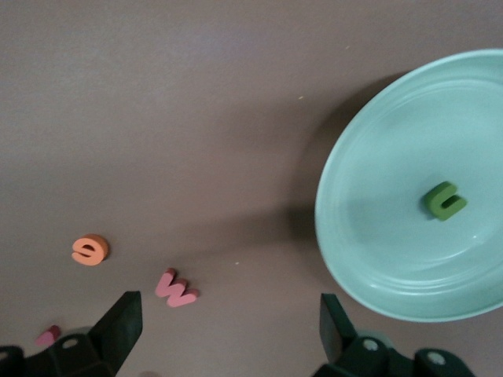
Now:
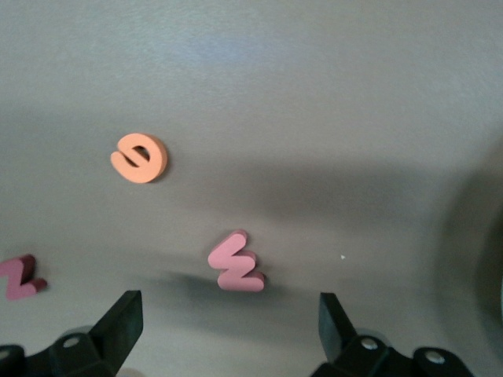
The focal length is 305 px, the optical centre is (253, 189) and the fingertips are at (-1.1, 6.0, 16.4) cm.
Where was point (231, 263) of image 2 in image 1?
[170, 291]
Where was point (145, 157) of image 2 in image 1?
[91, 250]
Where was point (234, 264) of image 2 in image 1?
[172, 290]
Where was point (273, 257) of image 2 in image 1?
[197, 276]
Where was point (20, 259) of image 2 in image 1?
[48, 330]
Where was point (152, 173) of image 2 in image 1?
[100, 257]
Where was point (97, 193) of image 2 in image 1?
[74, 278]
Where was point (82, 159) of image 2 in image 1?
[54, 263]
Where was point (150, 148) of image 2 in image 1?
[92, 244]
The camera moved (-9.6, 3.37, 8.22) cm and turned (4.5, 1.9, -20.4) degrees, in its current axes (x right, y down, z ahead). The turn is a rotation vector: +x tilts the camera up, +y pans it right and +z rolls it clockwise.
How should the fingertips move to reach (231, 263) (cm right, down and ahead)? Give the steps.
Match in image 1: (170, 291)
Lens distortion: small
With the camera's turn undone = (170, 291) rotated by (-4.5, -1.9, 20.4) degrees = (121, 280)
Parallax in x = 121 - 231 = -110 px
Pixels from centre = 121 - 253 = -132 px
Depth = (focal length · move right - pixels from centre · move ahead) / parallax = (305 · (-9.6) - (-132) · 8.22) / (-110) = (-2928 - (-1085.04)) / (-110) = -1842.96 / (-110) = 16.8 cm
Right of the camera = (x - centre x) · depth / focal length = (231 - 253) · 16.8 / 305 = -1.2 cm
Down from the camera = (y - centre y) · depth / focal length = (263 - 189) · 16.8 / 305 = 4.1 cm
From the fingertips = (right, down, depth) - fingertips = (-1.2, 4.1, 16.8) - (-1.1, 6.0, 16.4) = (-0.1, -1.9, 0.4) cm
Between the fingers? no
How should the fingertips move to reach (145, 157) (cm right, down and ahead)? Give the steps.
Match in image 1: (91, 250)
Lens distortion: small
With the camera's turn undone = (91, 250) rotated by (-4.5, -1.9, 20.4) degrees = (60, 212)
Parallax in x = 60 - 145 = -85 px
Pixels from centre = 60 - 253 = -193 px
Depth = (focal length · move right - pixels from centre · move ahead) / parallax = (305 · (-9.6) - (-193) · 8.22) / (-85) = (-2928 - (-1586.46)) / (-85) = -1341.54 / (-85) = 15.8 cm
Right of the camera = (x - centre x) · depth / focal length = (145 - 253) · 15.8 / 305 = -5.6 cm
Down from the camera = (y - centre y) · depth / focal length = (157 - 189) · 15.8 / 305 = -1.7 cm
From the fingertips = (right, down, depth) - fingertips = (-5.6, -1.7, 15.8) - (-1.1, 6.0, 16.4) = (-4.5, -7.7, -0.6) cm
Between the fingers? no
